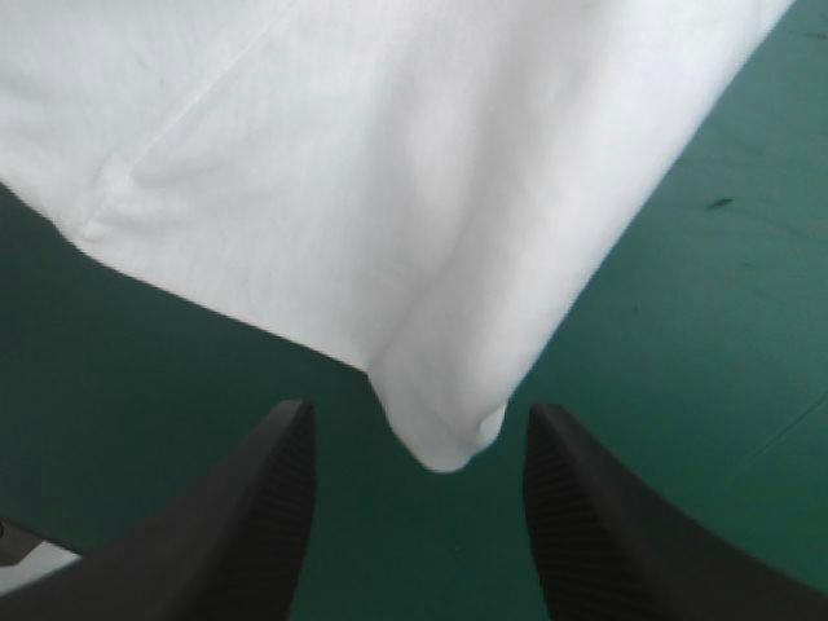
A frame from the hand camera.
Question: Please report the distance between the lens and the white fabric T-shirt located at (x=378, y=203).
(1) 26.2 cm
(2) 15.8 cm
(3) 72.1 cm
(4) 43.5 cm
Answer: 2

Question: Determine if the white fabric T-shirt is positioned left of the end effector.
(1) Yes
(2) No
Answer: 1

Question: What's the vertical misalignment between the gripper heading and the white fabric T-shirt, seen in the wrist cam?
(1) up by 3.5 cm
(2) down by 3.5 cm
Answer: 1

